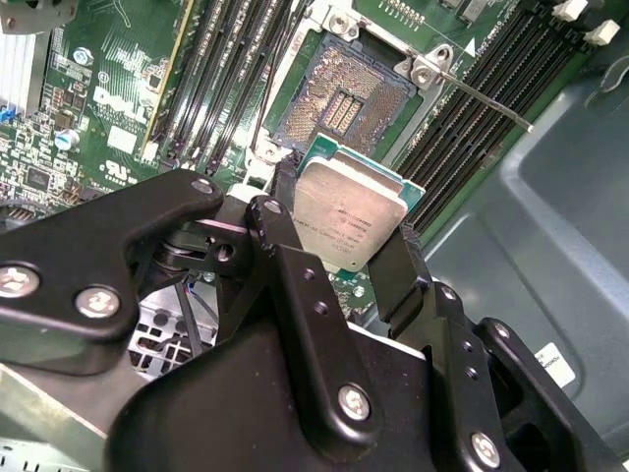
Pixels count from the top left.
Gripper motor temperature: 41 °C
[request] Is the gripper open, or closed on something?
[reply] Closed on a chip
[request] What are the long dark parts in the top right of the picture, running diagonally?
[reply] They are memory slots on the circuit board.
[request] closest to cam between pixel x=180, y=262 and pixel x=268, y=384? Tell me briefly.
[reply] Pixel x=268, y=384 is the nearer one.
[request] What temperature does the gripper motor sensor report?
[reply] 41 °C
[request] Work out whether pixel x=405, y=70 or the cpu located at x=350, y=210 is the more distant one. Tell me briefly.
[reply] That's pixel x=405, y=70.
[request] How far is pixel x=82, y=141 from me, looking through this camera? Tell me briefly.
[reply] Somewhere near 20.5 cm.
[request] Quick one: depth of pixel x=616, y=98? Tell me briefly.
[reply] Around 16.9 cm.
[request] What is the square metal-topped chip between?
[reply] It is between the black fingers of the gripper.
